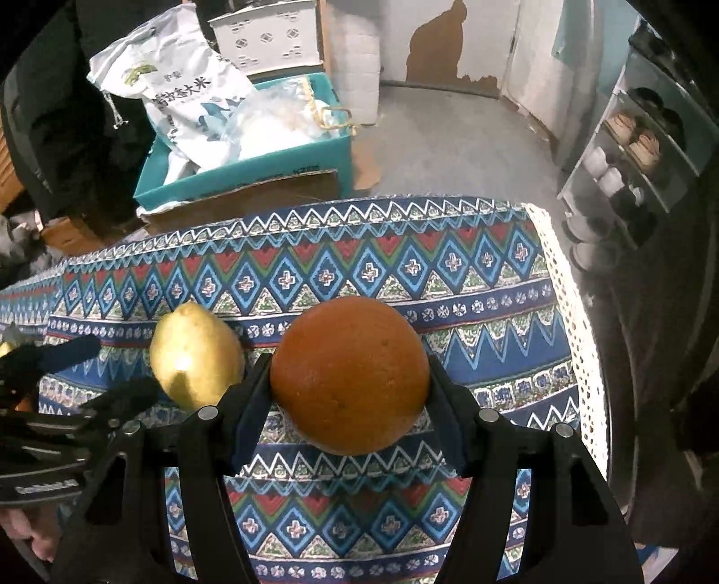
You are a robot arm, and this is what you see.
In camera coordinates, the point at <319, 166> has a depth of 372 mm.
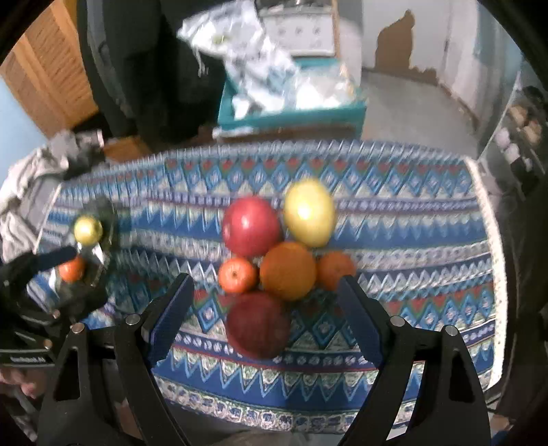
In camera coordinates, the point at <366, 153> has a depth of 292 mm.
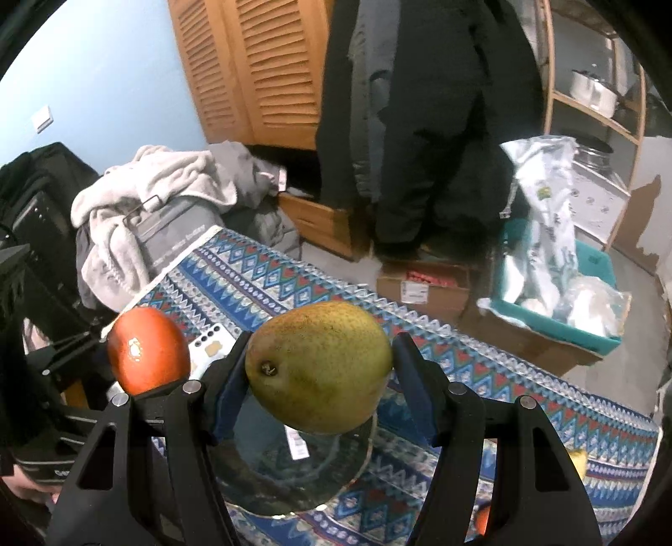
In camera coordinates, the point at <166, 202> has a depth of 489 mm.
